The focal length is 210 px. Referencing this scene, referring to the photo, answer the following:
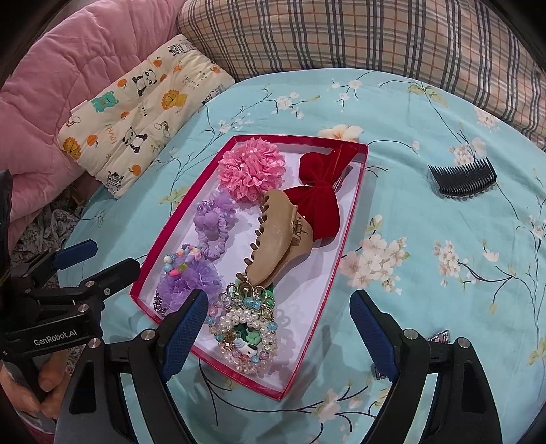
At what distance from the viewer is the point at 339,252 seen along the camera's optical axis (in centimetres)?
17.3

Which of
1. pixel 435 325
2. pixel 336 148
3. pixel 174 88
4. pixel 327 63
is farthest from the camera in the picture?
pixel 174 88

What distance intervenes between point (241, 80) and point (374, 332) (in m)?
0.60

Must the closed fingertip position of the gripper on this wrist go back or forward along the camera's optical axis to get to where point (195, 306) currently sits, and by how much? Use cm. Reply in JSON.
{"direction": "back", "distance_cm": 3.3}

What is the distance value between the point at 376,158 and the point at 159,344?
0.917ft

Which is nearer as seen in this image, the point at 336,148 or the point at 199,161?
the point at 336,148

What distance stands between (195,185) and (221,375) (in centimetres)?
22.5

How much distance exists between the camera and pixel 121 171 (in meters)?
0.34

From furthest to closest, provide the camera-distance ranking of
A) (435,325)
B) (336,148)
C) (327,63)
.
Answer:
(327,63), (336,148), (435,325)

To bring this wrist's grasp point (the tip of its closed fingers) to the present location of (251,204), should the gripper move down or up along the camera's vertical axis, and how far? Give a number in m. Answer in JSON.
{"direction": "up", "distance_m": 0.071}

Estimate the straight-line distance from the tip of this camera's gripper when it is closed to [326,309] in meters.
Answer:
0.06

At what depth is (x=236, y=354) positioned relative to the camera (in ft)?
0.48

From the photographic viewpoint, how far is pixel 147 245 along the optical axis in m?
0.26

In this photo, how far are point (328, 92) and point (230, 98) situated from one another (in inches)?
8.51

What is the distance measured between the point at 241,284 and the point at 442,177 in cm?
25.7

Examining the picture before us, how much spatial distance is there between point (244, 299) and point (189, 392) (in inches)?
4.23

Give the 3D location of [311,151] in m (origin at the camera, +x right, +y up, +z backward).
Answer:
(0.046, 0.106, -0.256)

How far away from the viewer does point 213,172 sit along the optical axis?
10.85 inches

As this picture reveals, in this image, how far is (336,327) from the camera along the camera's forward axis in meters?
0.16

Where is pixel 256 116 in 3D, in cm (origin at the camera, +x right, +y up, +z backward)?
(-3.5, 20.6, -32.9)

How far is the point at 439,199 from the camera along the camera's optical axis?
0.19 meters

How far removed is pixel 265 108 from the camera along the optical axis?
0.33 m

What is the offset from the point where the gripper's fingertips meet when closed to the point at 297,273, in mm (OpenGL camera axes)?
(18, 0, -60)

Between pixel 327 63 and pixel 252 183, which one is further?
pixel 327 63

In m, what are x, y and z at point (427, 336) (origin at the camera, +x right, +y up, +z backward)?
(0.133, -0.090, -0.133)

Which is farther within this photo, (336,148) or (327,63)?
(327,63)

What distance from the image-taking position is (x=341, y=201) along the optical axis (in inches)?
8.51
